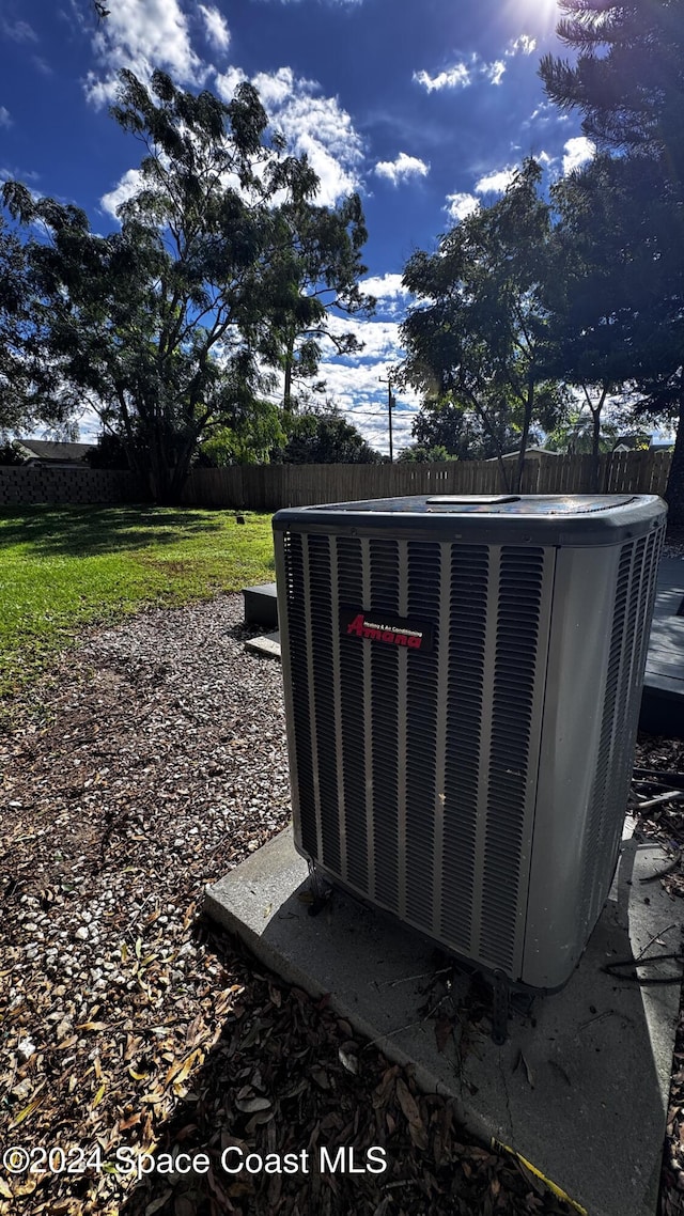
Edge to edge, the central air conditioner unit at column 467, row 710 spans 677 millimeters.
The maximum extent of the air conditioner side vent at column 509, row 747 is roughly 783 millimeters.
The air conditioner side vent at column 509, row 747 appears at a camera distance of 1092 millimeters.
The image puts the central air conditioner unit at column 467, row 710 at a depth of 1102 millimeters.
